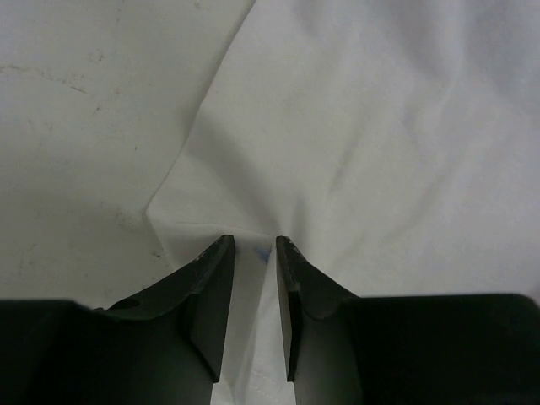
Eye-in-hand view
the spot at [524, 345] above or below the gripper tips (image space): below
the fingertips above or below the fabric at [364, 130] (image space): below
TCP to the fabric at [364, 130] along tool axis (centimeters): 5
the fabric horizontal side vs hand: right
